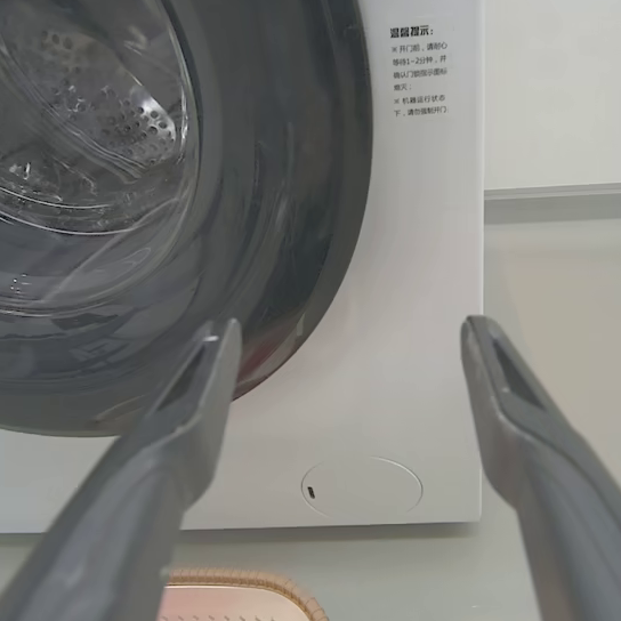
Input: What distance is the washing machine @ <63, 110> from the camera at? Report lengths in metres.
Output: The distance between the lens and the washing machine @ <63, 110> is 0.38 m.
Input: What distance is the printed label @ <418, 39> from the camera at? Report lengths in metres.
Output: The distance between the lens and the printed label @ <418, 39> is 0.30 m.
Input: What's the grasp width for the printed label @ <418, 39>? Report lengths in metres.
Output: Width-wise, the printed label @ <418, 39> comes in at 0.03 m.
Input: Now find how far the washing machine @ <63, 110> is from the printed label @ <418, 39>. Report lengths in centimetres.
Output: Measured point to point, the printed label @ <418, 39> and the washing machine @ <63, 110> are 25 cm apart.
